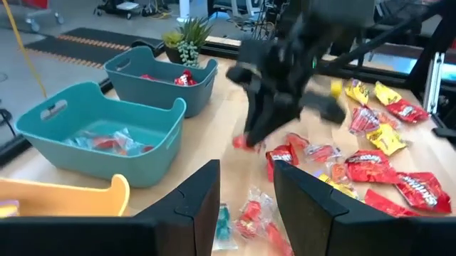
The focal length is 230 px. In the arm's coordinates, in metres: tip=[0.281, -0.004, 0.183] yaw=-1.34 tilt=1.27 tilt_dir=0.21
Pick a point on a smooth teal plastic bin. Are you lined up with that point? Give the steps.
Smooth teal plastic bin: at (83, 111)
Spot straight below the gripper: below the image
Error right in the image ≈ -0.255 m
Error up in the image ≈ 0.257 m
Image right, in the arm's axes = (cos(yaw), sin(yaw)) = (cos(-1.34), sin(-1.34)) = (0.229, -0.973)
Image up, in the arm's axes = (-sin(yaw), cos(yaw)) = (0.973, 0.229)
Move = error right × image right + error up × image up = -0.255 × (0.229, -0.973) + 0.257 × (0.973, 0.229) = (0.192, 0.307) m
New position = tip + move = (0.281, -0.004) + (0.192, 0.307) = (0.473, 0.303) m
Distance to move = √(0.192² + 0.307²) = 0.362 m
Lined up (within 0.02 m)? 0.362 ≥ 0.02, so no
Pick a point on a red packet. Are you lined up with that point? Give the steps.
Red packet: at (418, 185)
Spot straight below the gripper: below the image
Error right in the image ≈ 0.287 m
Error up in the image ≈ 0.150 m
Image right, in the arm's axes = (cos(yaw), sin(yaw)) = (cos(-1.34), sin(-1.34)) = (0.229, -0.973)
Image up, in the arm's axes = (-sin(yaw), cos(yaw)) = (0.973, 0.229)
Move = error right × image right + error up × image up = 0.287 × (0.229, -0.973) + 0.150 × (0.973, 0.229) = (0.212, -0.245) m
New position = tip + move = (0.281, -0.004) + (0.212, -0.245) = (0.493, -0.249) m
Distance to move = √(0.212² + (-0.245)²) = 0.324 m
Lined up (within 0.02 m)? 0.324 ≥ 0.02, so no
